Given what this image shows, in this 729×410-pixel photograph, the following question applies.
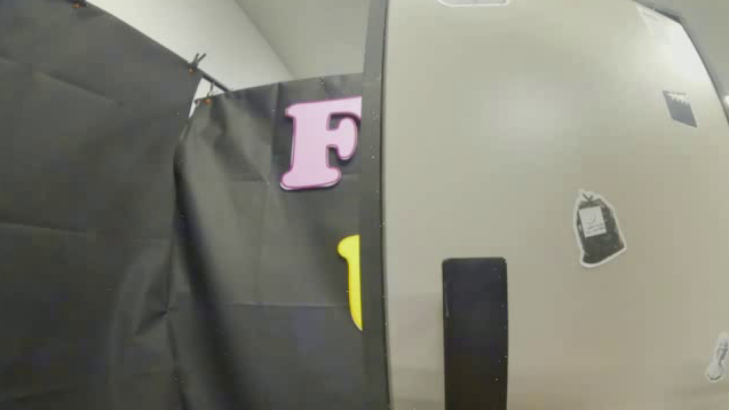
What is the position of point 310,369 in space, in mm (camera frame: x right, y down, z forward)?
(-150, 465, 837)

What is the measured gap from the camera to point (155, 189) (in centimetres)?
97.5

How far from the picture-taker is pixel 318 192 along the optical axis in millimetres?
1049

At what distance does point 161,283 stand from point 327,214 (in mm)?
533

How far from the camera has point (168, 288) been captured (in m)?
0.927

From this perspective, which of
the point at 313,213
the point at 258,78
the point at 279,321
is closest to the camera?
the point at 279,321

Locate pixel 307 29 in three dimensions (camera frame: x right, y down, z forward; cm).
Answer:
(-47.8, -154.6, 250.5)

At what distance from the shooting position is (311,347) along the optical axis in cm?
86.2

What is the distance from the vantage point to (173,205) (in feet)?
3.397

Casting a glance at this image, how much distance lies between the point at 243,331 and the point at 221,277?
178 millimetres

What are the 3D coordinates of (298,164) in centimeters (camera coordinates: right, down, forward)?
(-20.2, -14.3, 109.6)

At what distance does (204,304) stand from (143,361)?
0.257 metres

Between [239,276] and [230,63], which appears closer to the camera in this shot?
[239,276]

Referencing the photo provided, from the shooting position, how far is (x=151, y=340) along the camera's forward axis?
0.803m

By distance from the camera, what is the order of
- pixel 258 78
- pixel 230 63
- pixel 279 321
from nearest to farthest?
1. pixel 279 321
2. pixel 230 63
3. pixel 258 78

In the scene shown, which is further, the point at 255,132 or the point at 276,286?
the point at 255,132

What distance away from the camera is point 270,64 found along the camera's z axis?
265.9 cm

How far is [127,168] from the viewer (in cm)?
88.5

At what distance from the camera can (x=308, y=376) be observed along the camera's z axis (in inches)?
32.71

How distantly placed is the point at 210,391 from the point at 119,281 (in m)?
0.416

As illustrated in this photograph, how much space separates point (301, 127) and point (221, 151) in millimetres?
277

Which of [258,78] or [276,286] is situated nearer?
[276,286]

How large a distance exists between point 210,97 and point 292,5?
149.2cm
